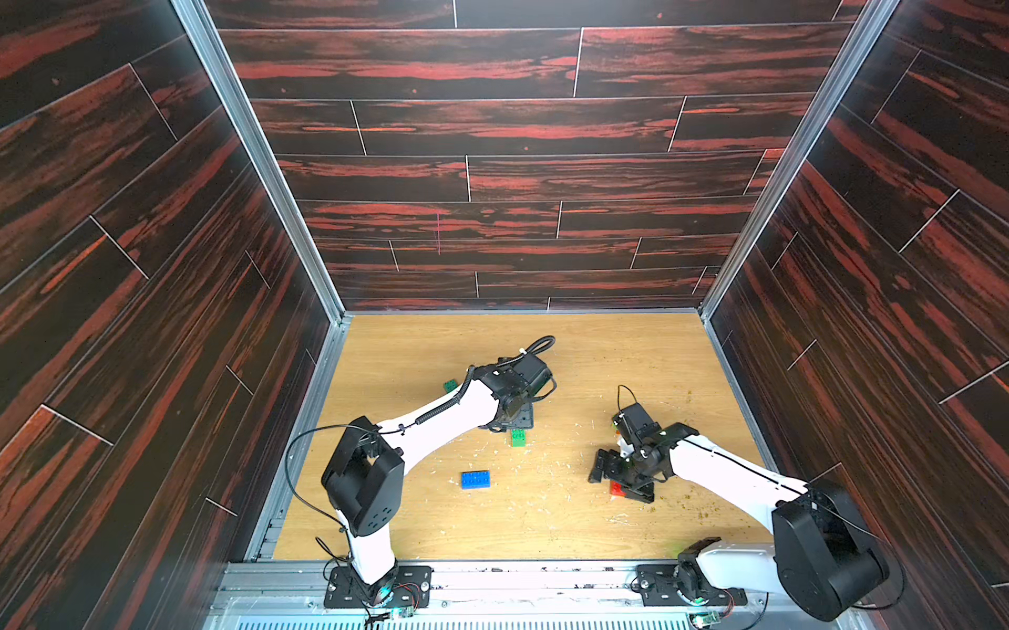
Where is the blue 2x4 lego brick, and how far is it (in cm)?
(478, 480), 86.9 cm
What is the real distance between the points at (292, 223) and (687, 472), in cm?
104.1
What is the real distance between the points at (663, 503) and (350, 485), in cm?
68.9
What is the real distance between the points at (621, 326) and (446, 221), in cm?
60.3
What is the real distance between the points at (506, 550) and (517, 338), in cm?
58.0
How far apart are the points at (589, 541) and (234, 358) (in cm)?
83.5
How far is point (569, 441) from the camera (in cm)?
94.7
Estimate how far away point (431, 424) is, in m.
0.511
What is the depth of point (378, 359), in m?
1.120
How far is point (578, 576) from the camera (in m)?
0.781
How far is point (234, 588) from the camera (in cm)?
76.0
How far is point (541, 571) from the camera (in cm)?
78.5
